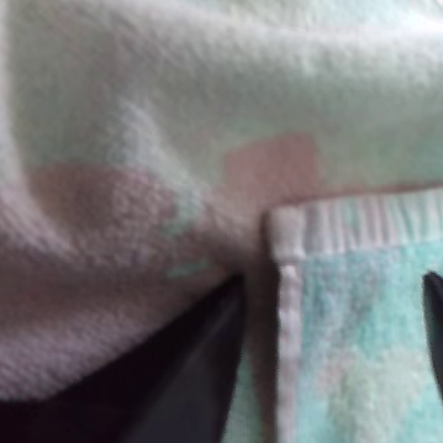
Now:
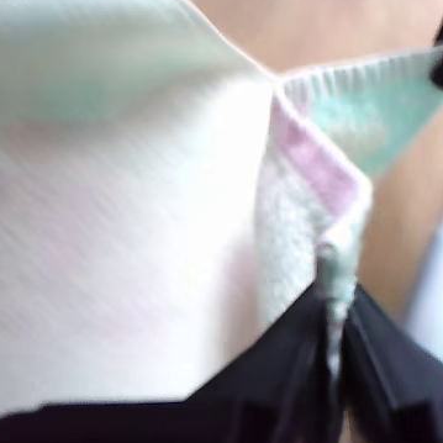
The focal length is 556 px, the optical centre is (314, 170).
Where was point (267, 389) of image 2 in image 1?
on the gripper
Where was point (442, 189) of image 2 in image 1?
out of view
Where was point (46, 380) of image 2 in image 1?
out of view
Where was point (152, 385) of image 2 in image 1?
out of view
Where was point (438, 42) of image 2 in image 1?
out of view
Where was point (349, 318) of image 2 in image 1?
on the gripper
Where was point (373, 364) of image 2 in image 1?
on the gripper
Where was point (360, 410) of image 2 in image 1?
on the gripper
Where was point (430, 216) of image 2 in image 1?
out of view
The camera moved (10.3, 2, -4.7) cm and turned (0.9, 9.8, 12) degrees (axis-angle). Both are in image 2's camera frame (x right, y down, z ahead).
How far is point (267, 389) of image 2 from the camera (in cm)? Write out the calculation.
In image 1: it moves with the camera, so can't triangulate
Depth ≈ 8.2 cm
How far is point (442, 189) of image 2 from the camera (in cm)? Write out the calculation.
In image 1: out of view, so can't triangulate
Depth ≈ 36.5 cm
